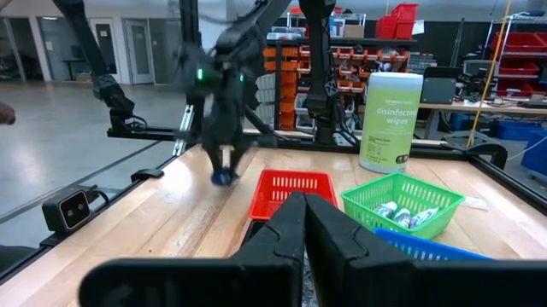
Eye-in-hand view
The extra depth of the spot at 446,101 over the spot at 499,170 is 5.3 ft.
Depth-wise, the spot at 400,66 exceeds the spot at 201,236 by 6.1 ft.
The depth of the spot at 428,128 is 9.6 ft.
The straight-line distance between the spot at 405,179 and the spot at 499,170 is 1.0 ft.
